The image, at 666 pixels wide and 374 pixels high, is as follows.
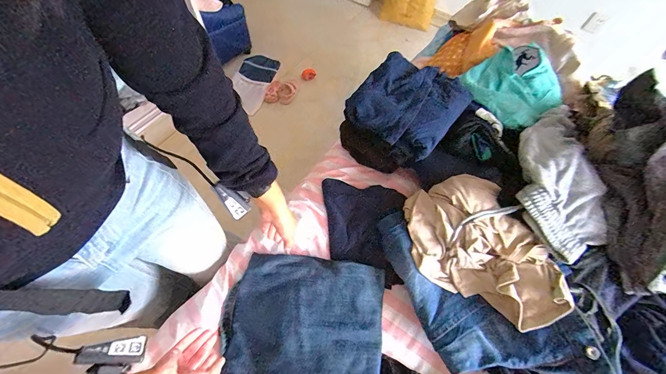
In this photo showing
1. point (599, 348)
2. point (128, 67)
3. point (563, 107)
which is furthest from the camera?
point (563, 107)

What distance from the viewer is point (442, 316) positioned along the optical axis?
524 millimetres

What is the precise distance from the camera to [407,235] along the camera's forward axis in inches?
23.07

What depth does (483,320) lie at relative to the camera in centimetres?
54.0

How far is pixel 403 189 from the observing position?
0.699 metres

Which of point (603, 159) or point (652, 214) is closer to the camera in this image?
point (652, 214)

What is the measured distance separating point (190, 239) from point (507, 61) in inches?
33.05

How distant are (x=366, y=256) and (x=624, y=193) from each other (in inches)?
19.68

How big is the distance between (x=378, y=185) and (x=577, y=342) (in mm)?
457

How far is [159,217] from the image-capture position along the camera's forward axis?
484mm

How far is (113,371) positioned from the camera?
34.2 cm

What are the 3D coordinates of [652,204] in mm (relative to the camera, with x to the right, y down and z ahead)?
(551, 30, 493)

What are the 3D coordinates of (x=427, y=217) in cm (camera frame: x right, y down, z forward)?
(19.4, 6.2, 58.4)

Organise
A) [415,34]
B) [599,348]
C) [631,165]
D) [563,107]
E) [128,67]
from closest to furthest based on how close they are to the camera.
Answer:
[128,67] < [599,348] < [631,165] < [563,107] < [415,34]

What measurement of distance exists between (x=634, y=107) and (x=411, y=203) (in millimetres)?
470

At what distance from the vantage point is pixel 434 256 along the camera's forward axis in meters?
0.562

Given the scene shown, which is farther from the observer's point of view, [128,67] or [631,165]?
[631,165]

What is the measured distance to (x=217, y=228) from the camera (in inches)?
25.32

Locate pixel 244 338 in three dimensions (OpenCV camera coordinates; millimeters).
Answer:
(-167, 285, 538)

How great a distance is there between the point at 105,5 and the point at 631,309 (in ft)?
3.006

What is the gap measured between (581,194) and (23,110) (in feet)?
2.672

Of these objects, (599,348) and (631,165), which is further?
(631,165)

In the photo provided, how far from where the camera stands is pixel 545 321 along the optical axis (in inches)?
19.57
